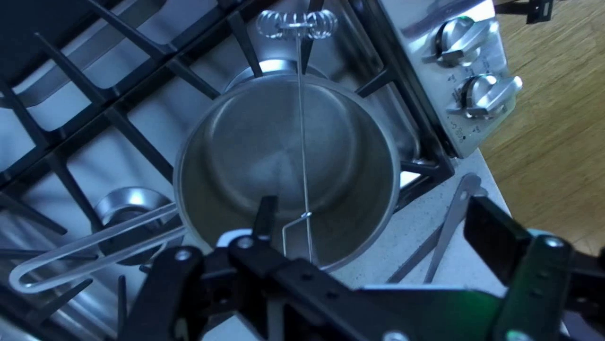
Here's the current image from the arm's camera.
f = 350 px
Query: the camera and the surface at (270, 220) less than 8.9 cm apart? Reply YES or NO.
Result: NO
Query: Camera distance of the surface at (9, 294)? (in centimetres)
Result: around 40.3 cm
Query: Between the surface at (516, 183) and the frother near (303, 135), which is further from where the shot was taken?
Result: the surface at (516, 183)
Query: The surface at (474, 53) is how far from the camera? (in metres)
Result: around 0.357 m
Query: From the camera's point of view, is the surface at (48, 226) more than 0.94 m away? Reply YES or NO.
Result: NO
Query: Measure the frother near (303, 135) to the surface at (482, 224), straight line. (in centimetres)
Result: around 23.3 cm
